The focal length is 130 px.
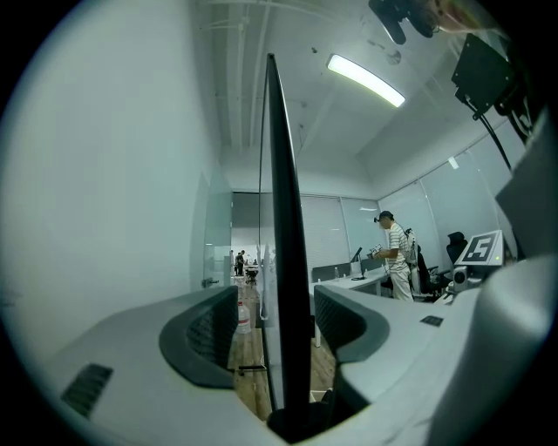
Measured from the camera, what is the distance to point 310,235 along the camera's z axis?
2.139 metres

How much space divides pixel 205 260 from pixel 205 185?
85.2 cm

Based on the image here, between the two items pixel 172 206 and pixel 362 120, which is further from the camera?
pixel 362 120

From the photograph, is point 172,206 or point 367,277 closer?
point 172,206

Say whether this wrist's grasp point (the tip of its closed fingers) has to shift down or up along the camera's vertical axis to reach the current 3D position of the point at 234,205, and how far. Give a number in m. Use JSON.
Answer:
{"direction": "up", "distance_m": 0.339}

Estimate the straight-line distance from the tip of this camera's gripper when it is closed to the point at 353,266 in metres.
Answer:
2.480

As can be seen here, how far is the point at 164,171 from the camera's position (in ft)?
2.298

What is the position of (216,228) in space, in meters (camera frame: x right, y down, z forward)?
(-0.738, 0.077, 1.459)

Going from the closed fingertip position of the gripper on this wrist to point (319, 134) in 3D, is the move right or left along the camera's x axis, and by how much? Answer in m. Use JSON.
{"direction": "right", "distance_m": 0.778}

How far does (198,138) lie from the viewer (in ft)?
3.722

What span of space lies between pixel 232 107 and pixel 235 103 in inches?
3.67

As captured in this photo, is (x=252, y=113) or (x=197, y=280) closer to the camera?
(x=197, y=280)

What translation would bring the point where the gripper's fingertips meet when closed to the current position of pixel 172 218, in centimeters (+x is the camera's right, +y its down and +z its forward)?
(-78.0, -8.2, 68.5)

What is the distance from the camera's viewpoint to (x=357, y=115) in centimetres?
179.6

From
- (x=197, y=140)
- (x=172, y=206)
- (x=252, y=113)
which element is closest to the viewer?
(x=172, y=206)

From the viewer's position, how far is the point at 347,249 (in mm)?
2205

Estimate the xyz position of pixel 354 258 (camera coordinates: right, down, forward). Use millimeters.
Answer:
(1145, 555, 1820)

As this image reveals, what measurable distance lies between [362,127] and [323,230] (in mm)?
2212

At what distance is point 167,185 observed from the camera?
0.750 m

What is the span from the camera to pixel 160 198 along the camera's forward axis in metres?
0.689

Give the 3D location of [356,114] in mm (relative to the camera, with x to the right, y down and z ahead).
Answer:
(1381, -1946, 1779)

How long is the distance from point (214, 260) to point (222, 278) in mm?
292

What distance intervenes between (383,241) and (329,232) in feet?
4.559

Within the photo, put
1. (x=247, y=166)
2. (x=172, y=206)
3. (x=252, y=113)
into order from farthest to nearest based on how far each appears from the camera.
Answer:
1. (x=247, y=166)
2. (x=252, y=113)
3. (x=172, y=206)

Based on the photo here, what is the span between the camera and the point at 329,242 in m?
2.171

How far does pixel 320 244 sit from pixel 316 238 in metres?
0.119

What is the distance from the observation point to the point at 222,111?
1.599 meters
